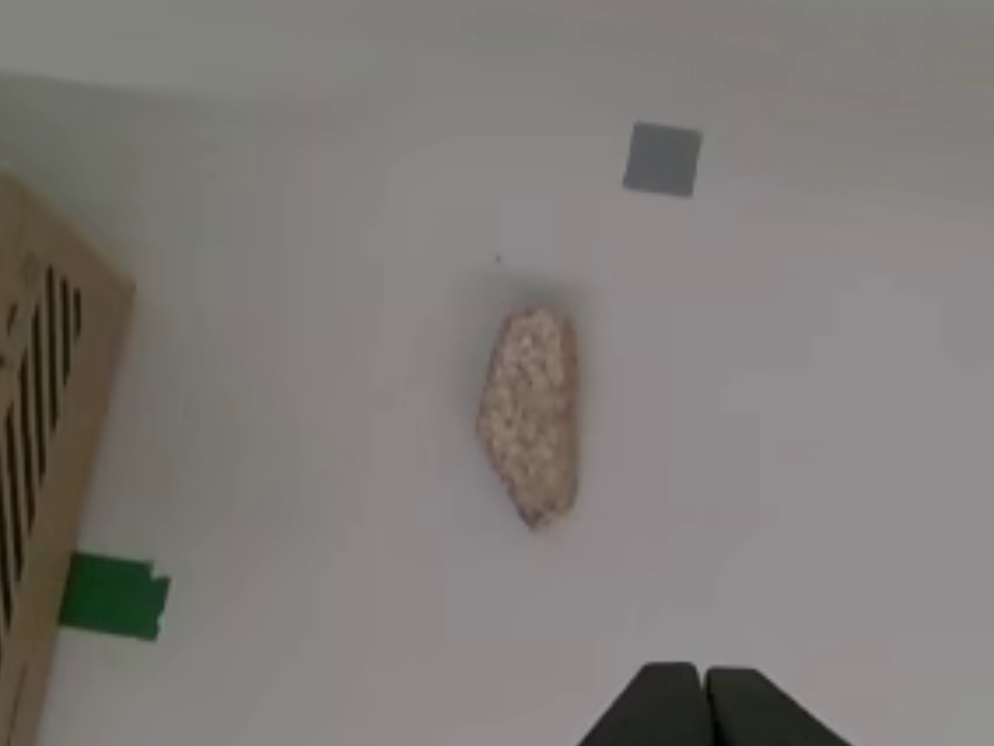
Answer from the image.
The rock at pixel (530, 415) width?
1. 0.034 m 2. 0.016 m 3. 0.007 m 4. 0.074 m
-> 1. 0.034 m
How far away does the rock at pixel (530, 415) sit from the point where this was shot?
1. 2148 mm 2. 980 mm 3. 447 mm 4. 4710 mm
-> 3. 447 mm
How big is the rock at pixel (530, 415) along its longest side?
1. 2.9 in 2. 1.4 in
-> 1. 2.9 in
